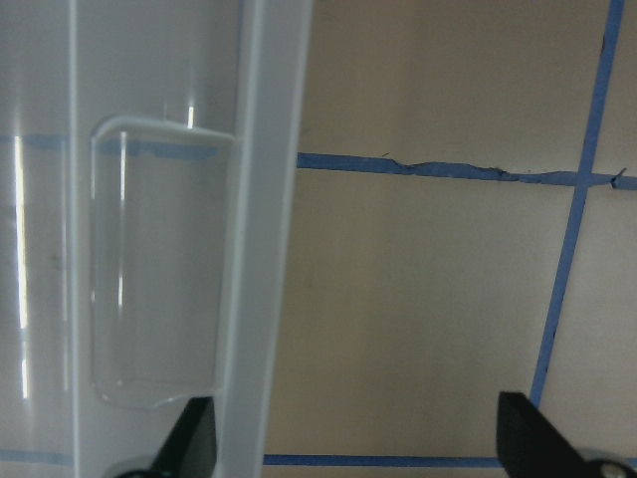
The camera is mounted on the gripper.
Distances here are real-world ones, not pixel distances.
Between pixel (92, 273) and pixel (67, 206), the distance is 4.8cm.
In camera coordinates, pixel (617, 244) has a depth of 34.0cm.
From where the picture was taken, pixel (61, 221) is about 30.8cm away.
